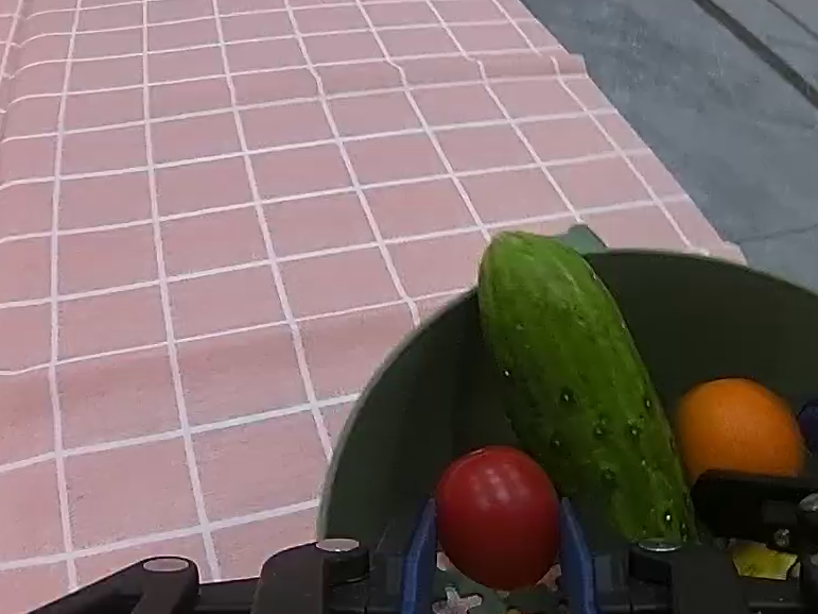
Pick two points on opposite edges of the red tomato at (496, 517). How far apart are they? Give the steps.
True span ~ 2.7 cm
Edges: (493, 446), (499, 588)
Span in pixels = sqrt((499 - 493)**2 + (588 - 446)**2) = 142 px
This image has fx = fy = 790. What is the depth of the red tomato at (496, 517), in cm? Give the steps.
Depth = focal length * true span / span in pixels = 790 * 2.7 / 142 = 15.0 cm
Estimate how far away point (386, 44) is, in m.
0.448
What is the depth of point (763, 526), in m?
0.177
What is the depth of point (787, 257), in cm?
103.8
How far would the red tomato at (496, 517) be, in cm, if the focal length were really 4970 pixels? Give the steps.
Depth = focal length * true span / span in pixels = 4970 * 2.7 / 142 = 94.5 cm
